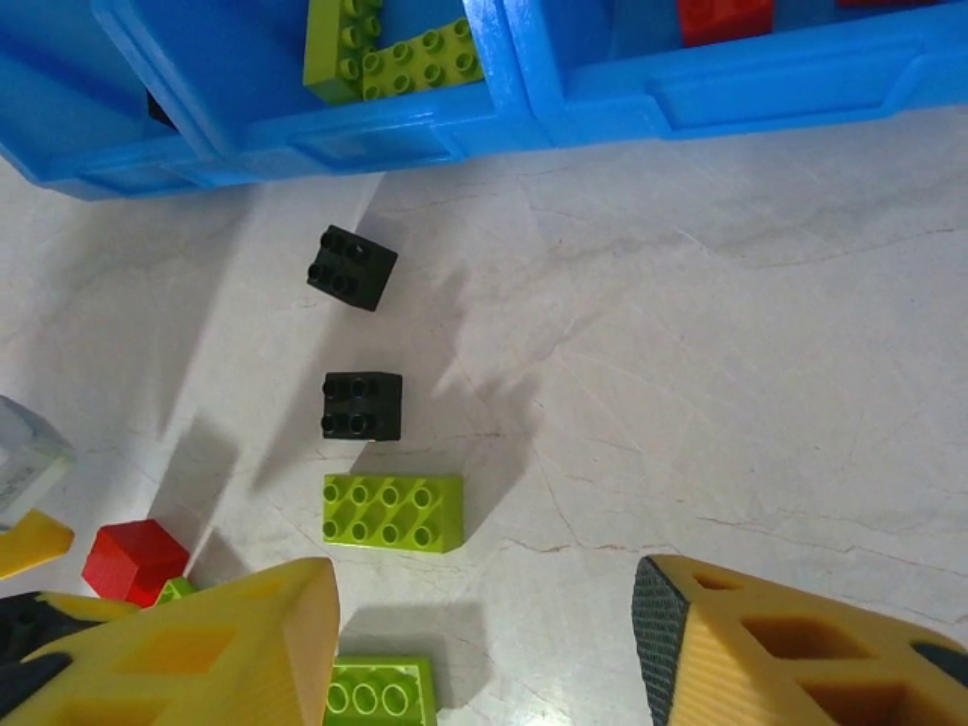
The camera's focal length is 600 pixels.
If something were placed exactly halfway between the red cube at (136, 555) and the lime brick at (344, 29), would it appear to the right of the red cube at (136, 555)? Yes.
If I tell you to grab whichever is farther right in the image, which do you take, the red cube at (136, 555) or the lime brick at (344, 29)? The lime brick.
